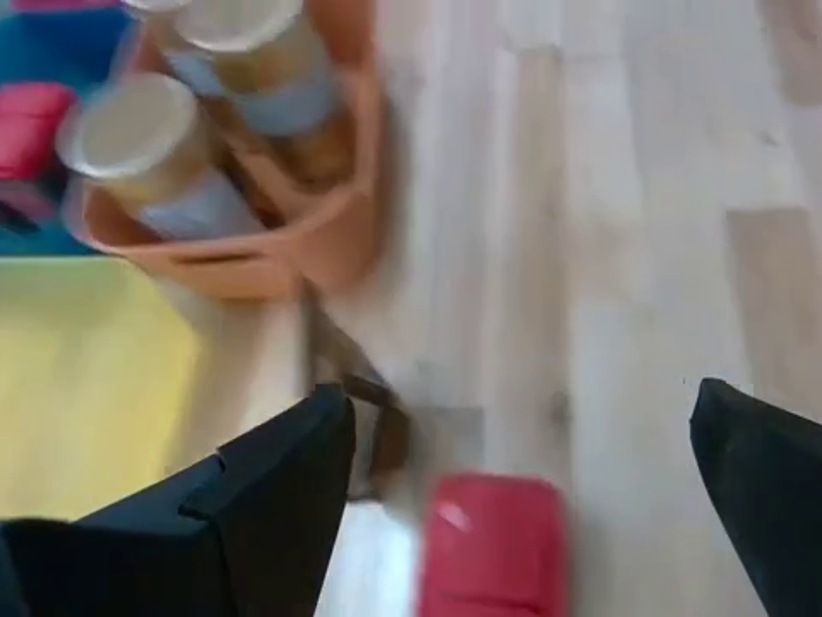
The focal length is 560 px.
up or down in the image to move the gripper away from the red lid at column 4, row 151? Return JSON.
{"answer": "down"}
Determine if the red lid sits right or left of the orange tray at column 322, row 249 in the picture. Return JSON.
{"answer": "left"}
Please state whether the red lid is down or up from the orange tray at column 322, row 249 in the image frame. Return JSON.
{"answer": "up"}
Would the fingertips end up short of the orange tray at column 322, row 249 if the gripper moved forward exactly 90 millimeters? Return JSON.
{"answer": true}
